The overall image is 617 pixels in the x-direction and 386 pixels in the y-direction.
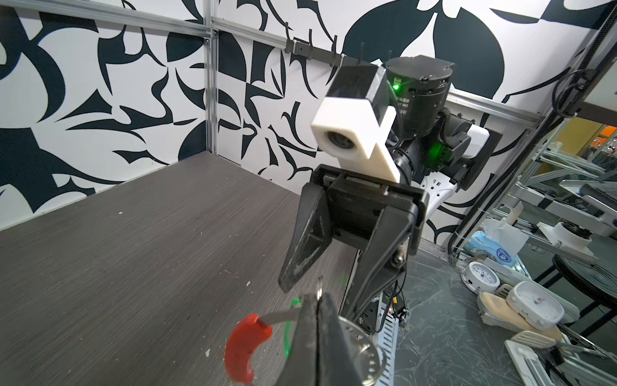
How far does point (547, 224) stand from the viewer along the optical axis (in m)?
1.001

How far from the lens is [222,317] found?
0.422 m

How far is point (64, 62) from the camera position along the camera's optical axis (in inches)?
18.84

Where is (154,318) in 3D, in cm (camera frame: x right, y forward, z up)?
(-29.7, 39.4, -23.0)

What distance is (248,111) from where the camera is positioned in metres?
0.838

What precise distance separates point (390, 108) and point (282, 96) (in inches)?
27.18

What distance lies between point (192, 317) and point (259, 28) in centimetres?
77.4

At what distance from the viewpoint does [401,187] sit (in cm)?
16.9

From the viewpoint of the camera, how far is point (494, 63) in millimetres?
534

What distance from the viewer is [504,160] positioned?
60.2 cm

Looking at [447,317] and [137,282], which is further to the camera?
[447,317]

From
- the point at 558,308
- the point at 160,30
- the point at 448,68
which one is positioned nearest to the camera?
the point at 448,68

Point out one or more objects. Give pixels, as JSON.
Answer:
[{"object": "red sleeve", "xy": [243, 347]}]

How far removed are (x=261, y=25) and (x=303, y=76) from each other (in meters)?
0.202

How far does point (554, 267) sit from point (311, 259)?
1878mm

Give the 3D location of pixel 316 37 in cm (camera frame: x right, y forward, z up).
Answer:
(-0.1, 65.2, 41.7)

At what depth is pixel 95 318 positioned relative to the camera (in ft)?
1.228

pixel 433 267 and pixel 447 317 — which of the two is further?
pixel 433 267
